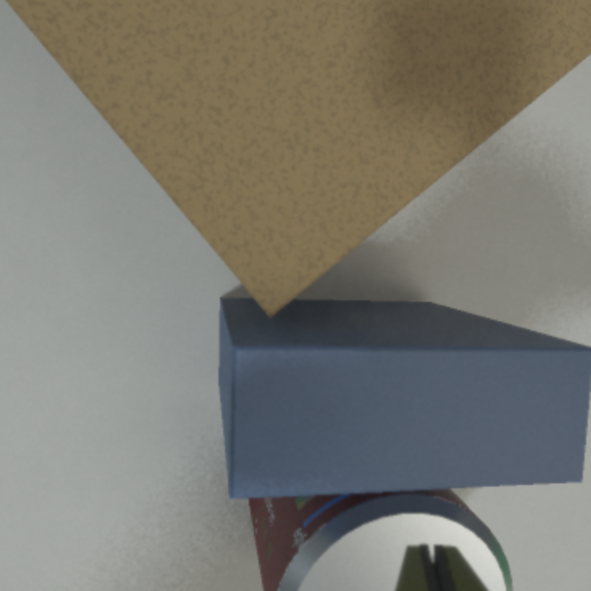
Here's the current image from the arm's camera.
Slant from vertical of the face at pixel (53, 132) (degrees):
90
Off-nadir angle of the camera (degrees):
9
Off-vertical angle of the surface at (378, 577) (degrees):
90
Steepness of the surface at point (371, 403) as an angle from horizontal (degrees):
0
